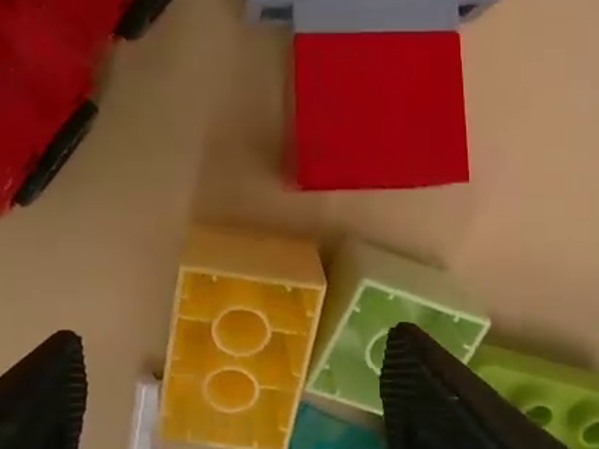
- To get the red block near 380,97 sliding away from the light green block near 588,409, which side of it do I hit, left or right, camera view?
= right
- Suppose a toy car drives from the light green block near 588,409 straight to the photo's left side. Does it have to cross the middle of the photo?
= yes
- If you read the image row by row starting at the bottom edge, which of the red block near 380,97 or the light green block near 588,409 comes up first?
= the light green block
